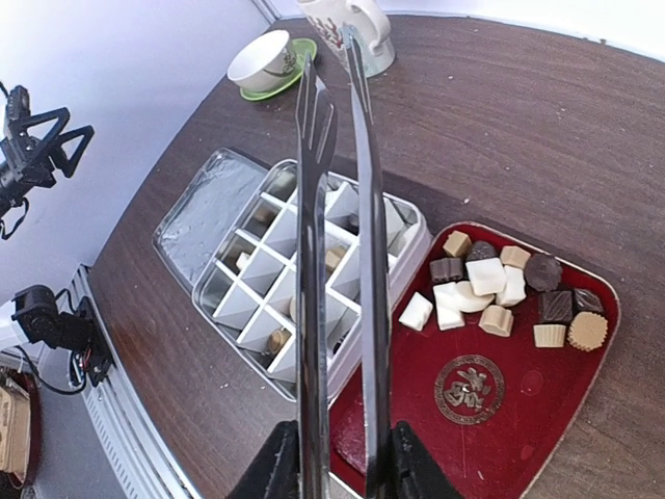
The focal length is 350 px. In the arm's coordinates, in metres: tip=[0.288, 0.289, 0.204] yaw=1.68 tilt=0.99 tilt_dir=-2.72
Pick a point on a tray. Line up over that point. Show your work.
Tray: at (493, 457)
Going straight down, the gripper lands at: (343, 435)
Gap right in the picture ≈ 0.034 m
Gap up in the picture ≈ -0.031 m
Picture right, in the arm's axes = (cos(yaw), sin(yaw)) = (cos(1.68), sin(1.68)) = (-0.109, 0.994)
Picture up, in the arm's axes = (-sin(yaw), cos(yaw)) = (-0.994, -0.109)
Move = gap right × picture right + gap up × picture up = 0.034 × (-0.109, 0.994) + (-0.031) × (-0.994, -0.109) = (0.027, 0.037) m
Target = tip + move = (0.288, 0.289) + (0.027, 0.037) = (0.315, 0.326) m
Length of the move = √(0.027² + 0.037²) = 0.046 m
Lined up before the move (within 0.02 m)? 0.046 ≥ 0.02, so no
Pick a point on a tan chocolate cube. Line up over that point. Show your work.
Tan chocolate cube: at (458, 243)
Going straight down, the gripper lands at: (343, 435)
Gap right in the picture ≈ 0.029 m
Gap up in the picture ≈ 0.139 m
Picture right, in the arm's axes = (cos(yaw), sin(yaw)) = (cos(1.68), sin(1.68)) = (-0.109, 0.994)
Picture up, in the arm's axes = (-sin(yaw), cos(yaw)) = (-0.994, -0.109)
Move = gap right × picture right + gap up × picture up = 0.029 × (-0.109, 0.994) + 0.139 × (-0.994, -0.109) = (-0.141, 0.014) m
Target = tip + move = (0.288, 0.289) + (-0.141, 0.014) = (0.147, 0.303) m
Length of the move = √((-0.141)² + 0.014²) = 0.142 m
Lined up before the move (within 0.02 m)? 0.142 ≥ 0.02, so no
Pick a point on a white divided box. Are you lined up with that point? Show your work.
White divided box: at (243, 298)
Going straight down, the gripper lands at: (343, 435)
Gap right in the picture ≈ -0.177 m
Gap up in the picture ≈ 0.123 m
Picture right, in the arm's axes = (cos(yaw), sin(yaw)) = (cos(1.68), sin(1.68)) = (-0.109, 0.994)
Picture up, in the arm's axes = (-sin(yaw), cos(yaw)) = (-0.994, -0.109)
Move = gap right × picture right + gap up × picture up = -0.177 × (-0.109, 0.994) + 0.123 × (-0.994, -0.109) = (-0.103, -0.189) m
Target = tip + move = (0.288, 0.289) + (-0.103, -0.189) = (0.185, 0.100) m
Length of the move = √((-0.103)² + (-0.189)²) = 0.215 m
Lined up (within 0.02 m)? 0.215 ≥ 0.02, so no
